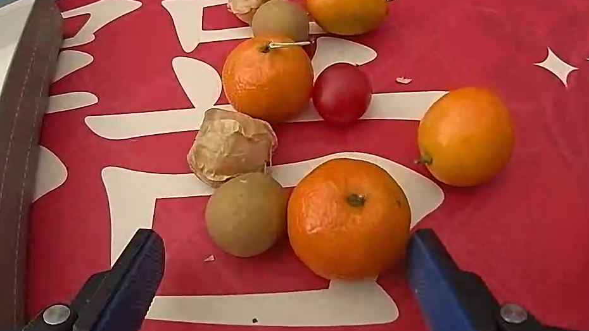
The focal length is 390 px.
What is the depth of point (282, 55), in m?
0.14
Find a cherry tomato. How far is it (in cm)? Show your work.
Location: (341, 94)
Edge pixels: (337, 123), (346, 63)
Size in the image = sqrt((346 - 337)**2 + (123 - 63)**2) = 61 px
Physical size ~ 2.3 cm
Depth = focal length * physical size / size in the image = 390 * 2.3 / 61 = 14.7 cm
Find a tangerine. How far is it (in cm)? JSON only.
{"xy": [348, 211], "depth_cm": 10.2}
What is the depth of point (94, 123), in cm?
16.6
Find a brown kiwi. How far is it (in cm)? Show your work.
Location: (246, 211)
Edge pixels: (246, 173), (246, 256)
Size in the image = 256 - 173 = 83 px
Physical size ~ 2.6 cm
Depth = focal length * physical size / size in the image = 390 * 2.6 / 83 = 12.2 cm
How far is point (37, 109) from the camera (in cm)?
16.3
